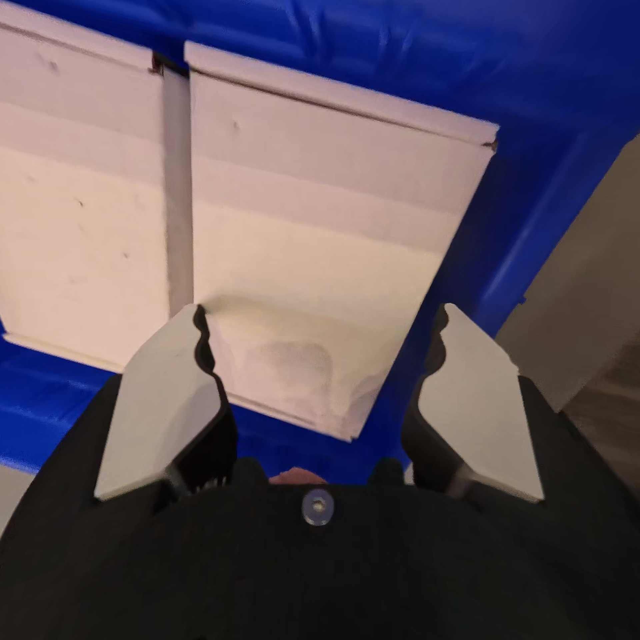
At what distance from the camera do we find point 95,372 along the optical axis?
19.3cm

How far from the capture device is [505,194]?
0.368ft

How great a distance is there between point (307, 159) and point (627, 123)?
0.315 feet

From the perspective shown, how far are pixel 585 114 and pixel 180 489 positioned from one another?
0.485ft

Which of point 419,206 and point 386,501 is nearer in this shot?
point 386,501

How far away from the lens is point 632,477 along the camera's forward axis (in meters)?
1.105

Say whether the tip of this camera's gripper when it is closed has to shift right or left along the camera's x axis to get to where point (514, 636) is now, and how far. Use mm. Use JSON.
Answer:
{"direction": "right", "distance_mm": 26}

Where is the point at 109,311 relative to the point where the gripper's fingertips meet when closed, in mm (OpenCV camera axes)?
(-113, 6, 1)

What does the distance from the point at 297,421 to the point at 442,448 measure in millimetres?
109

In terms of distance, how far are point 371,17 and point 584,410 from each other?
4.632 ft

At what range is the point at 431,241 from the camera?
0.103m

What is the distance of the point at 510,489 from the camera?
0.180 ft

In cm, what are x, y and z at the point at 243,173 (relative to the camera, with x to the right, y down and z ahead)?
(-2.9, -5.6, 10.2)

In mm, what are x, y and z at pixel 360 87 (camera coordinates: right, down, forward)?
(14, -80, 92)

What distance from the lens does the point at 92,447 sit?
0.205 ft

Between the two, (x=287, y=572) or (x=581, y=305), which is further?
(x=581, y=305)

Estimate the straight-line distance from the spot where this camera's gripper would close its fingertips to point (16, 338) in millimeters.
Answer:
187

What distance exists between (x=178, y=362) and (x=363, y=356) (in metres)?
0.082

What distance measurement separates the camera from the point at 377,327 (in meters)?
0.124

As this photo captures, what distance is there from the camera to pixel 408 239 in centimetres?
10.4

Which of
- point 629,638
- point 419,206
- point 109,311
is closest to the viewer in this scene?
point 629,638

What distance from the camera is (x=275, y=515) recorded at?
1.88 inches

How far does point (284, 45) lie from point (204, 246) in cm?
7.5

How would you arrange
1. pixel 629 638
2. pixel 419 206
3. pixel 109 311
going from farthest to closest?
pixel 109 311
pixel 419 206
pixel 629 638

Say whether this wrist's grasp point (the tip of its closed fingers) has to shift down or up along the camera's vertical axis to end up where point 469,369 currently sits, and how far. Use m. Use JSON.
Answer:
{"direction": "down", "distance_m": 0.026}

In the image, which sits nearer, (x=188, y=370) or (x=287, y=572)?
(x=287, y=572)

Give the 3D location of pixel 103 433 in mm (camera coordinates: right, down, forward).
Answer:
(-53, 28, 65)
